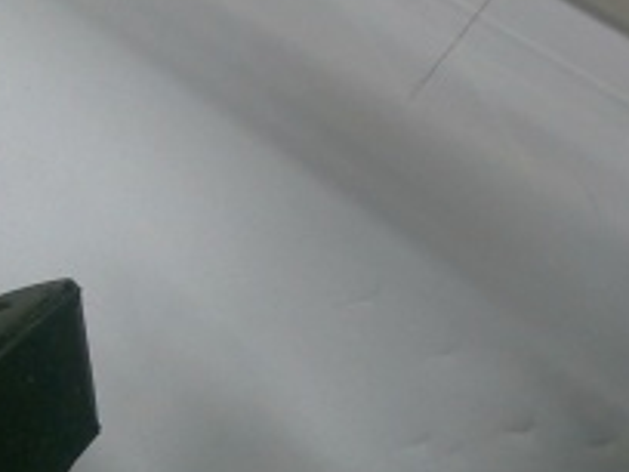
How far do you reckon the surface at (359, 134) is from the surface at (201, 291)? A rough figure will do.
Somewhere around 4 cm.
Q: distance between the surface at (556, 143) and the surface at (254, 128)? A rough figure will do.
It comes to 6 cm.
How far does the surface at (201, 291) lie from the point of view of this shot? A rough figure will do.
Close to 12 cm.
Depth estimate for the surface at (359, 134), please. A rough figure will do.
Roughly 14 cm from the viewpoint.
